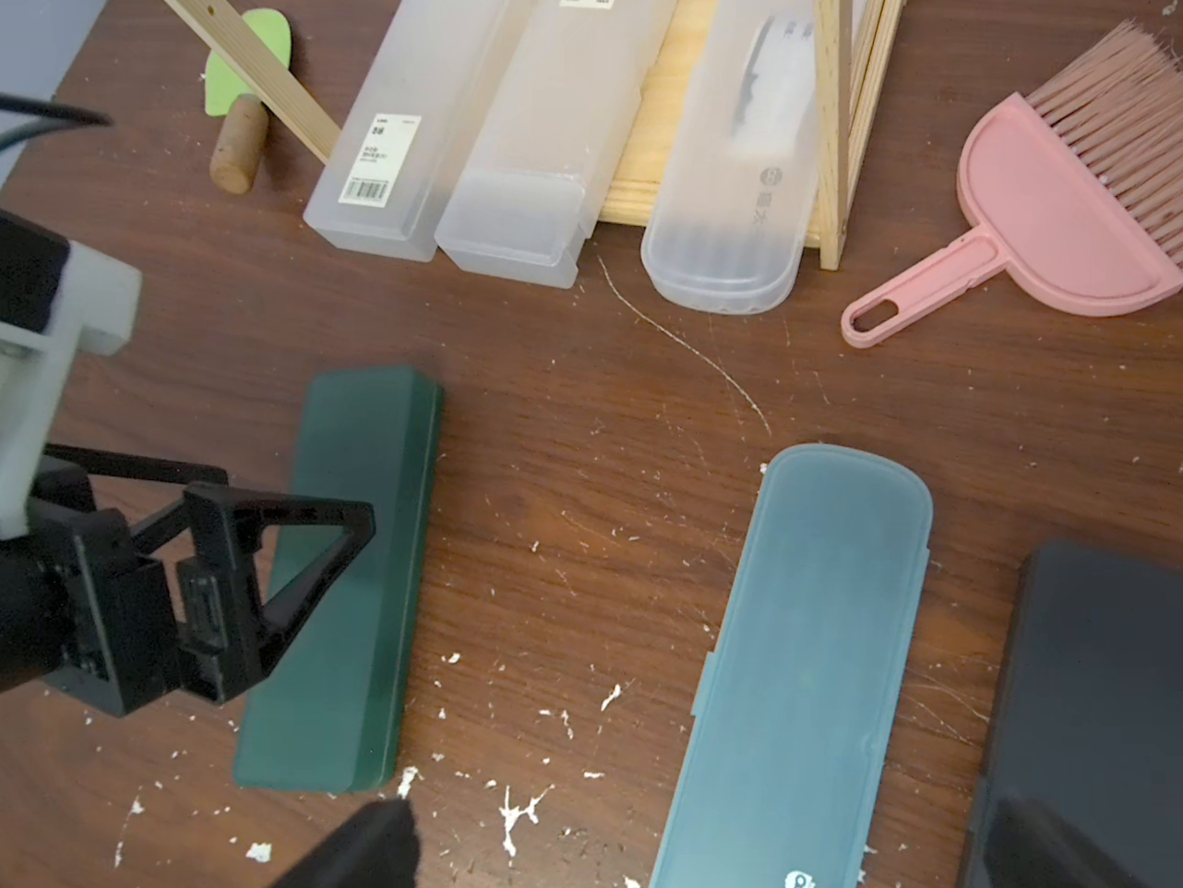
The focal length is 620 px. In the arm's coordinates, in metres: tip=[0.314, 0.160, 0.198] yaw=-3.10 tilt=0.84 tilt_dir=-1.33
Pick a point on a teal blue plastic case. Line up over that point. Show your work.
Teal blue plastic case: at (799, 688)
Going straight down, the gripper lands at: (766, 774)
Gap right in the picture ≈ 0.015 m
Gap up in the picture ≈ 0.031 m
Picture right, in the arm's axes = (cos(yaw), sin(yaw)) = (cos(-3.10), sin(-3.10)) = (-0.999, -0.042)
Picture up, in the arm's axes = (-sin(yaw), cos(yaw)) = (0.042, -0.999)
Move = gap right * picture right + gap up * picture up = 0.015 * (-0.999, -0.042) + 0.031 * (0.042, -0.999) = (-0.014, -0.032) m
Goal = tip + move = (0.314, 0.160) + (-0.014, -0.032) = (0.300, 0.128) m
Distance to move = sqrt((-0.014)^2 + (-0.032)^2) = 0.035 m
Lined up before moving (within 0.02 m)? 0.035 >= 0.02, so no
